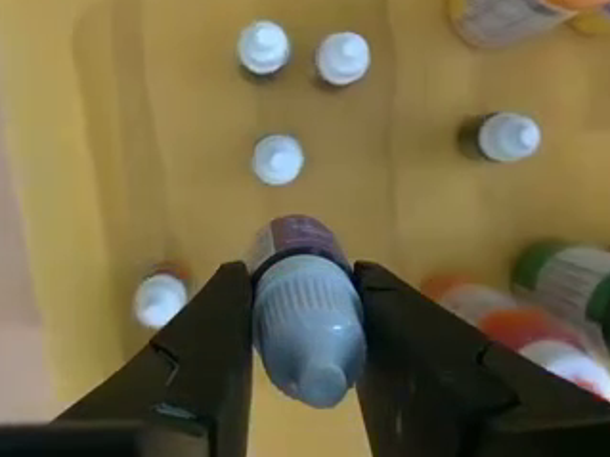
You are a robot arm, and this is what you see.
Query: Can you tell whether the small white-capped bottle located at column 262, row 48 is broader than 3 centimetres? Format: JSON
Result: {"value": false}
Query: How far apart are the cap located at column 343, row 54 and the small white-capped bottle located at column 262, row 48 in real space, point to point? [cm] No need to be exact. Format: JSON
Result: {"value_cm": 3}
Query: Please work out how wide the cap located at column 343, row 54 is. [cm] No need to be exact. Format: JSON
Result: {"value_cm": 2}
